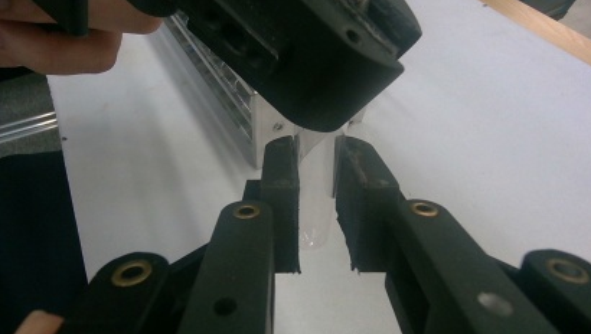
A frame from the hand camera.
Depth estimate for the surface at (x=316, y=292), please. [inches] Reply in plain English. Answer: The depth of the surface at (x=316, y=292) is 7.3 in.
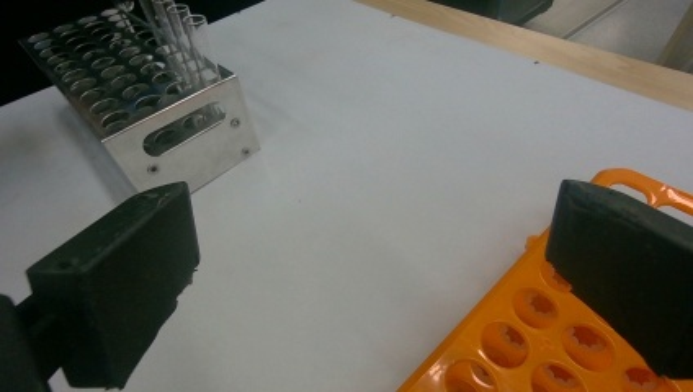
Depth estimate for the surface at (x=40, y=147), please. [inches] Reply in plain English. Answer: The depth of the surface at (x=40, y=147) is 13.8 in.
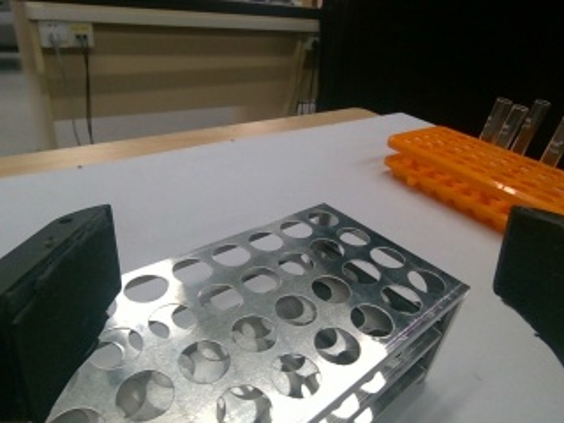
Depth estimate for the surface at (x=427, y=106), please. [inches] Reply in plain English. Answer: The depth of the surface at (x=427, y=106) is 52.8 in.
